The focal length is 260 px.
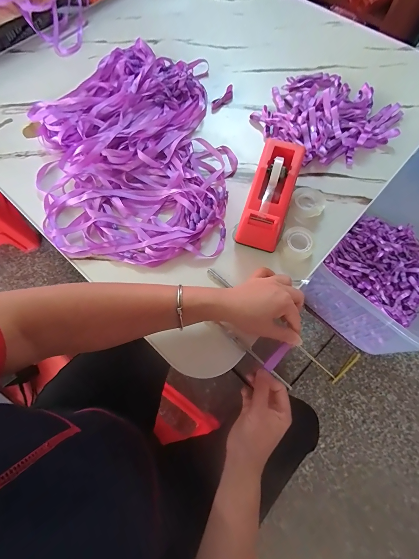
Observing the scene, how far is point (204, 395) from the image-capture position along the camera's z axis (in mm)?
968

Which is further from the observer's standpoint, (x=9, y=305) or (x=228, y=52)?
(x=228, y=52)

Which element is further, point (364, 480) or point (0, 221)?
point (0, 221)

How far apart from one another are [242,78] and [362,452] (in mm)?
1204

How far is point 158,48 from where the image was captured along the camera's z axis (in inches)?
22.97

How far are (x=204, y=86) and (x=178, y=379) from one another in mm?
919

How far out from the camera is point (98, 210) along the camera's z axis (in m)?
0.41

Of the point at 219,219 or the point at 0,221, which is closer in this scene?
the point at 219,219

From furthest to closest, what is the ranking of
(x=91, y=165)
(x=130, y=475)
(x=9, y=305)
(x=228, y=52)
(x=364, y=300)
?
1. (x=228, y=52)
2. (x=364, y=300)
3. (x=91, y=165)
4. (x=130, y=475)
5. (x=9, y=305)

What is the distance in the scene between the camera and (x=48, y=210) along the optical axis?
0.42 m

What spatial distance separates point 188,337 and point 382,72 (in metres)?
0.67

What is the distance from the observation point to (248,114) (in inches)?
19.65

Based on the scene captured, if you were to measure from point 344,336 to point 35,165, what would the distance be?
0.80 m

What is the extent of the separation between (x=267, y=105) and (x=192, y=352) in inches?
18.79

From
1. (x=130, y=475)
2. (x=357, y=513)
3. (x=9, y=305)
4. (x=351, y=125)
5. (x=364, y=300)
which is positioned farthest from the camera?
(x=357, y=513)

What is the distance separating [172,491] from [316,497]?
2.449 feet

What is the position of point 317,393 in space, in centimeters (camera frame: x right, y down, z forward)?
(41.0, 43.3, 99.0)

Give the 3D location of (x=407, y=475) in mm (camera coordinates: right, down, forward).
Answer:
(688, 680, 905)

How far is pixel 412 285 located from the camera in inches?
29.19

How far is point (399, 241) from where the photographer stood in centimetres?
81.3

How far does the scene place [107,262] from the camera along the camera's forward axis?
39.1 centimetres

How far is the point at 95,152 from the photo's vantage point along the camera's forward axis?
402 mm

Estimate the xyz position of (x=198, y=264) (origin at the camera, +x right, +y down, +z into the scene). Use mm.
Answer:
(-16, -22, 385)
